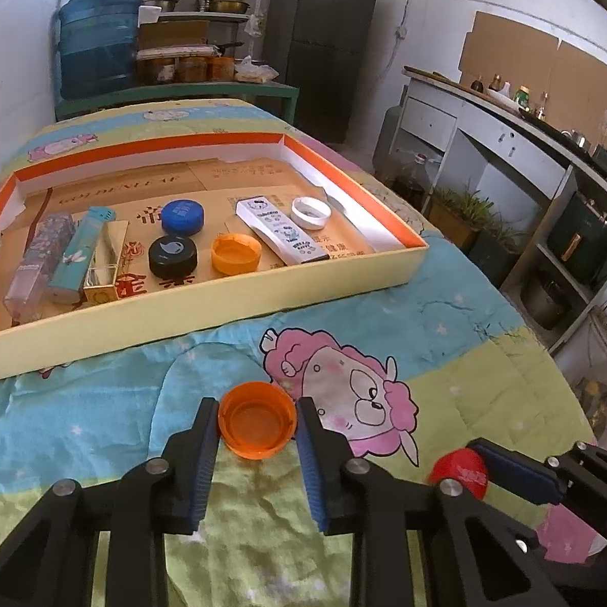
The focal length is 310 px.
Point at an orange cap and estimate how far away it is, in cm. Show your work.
Location: (257, 414)
Edge pixels: (257, 382), (257, 459)
Span in the image = 459 - 382 = 77 px
Real span ≈ 3.0 cm
Depth = focal length * real span / span in the image = 310 * 3.0 / 77 = 12.1 cm
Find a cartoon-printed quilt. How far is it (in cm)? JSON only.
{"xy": [419, 368], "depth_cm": 15.8}
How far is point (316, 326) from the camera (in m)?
0.166
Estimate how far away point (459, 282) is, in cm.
22.1
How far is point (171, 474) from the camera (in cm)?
7.5
